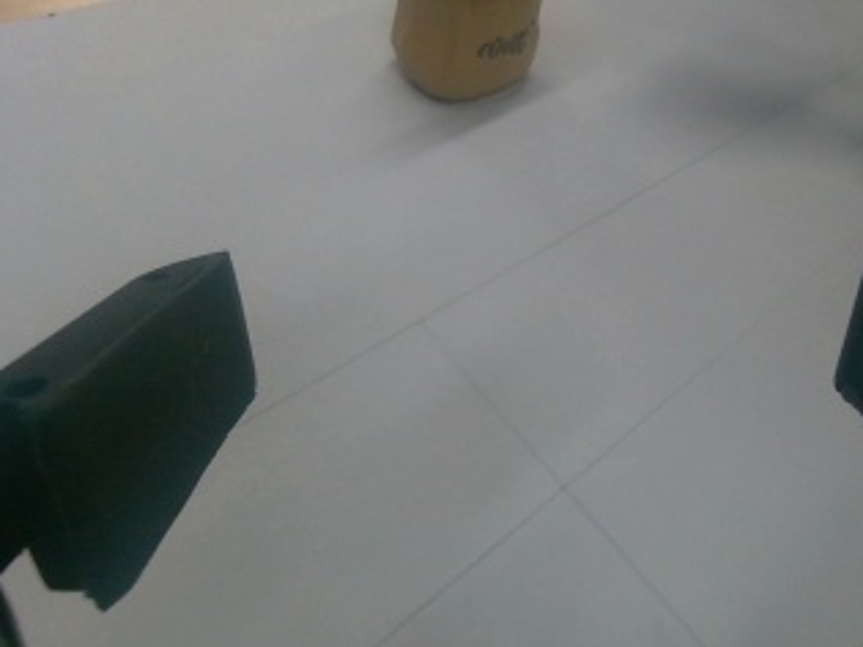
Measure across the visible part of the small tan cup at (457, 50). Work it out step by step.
Real size ≈ 7.9 cm
Edge pixels: (395, 50), (535, 50)
Apparent size = 535 - 395 = 140 px
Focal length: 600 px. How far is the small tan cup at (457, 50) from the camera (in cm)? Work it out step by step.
Depth = focal length * real size / apparent size = 600 * 7.9 / 140 = 33.9 cm
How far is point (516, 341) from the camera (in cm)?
25.9
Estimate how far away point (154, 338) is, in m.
0.067
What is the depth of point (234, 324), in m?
0.082
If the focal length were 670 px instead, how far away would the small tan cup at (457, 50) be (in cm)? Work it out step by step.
Depth = focal length * real size / apparent size = 670 * 7.9 / 140 = 37.8 cm
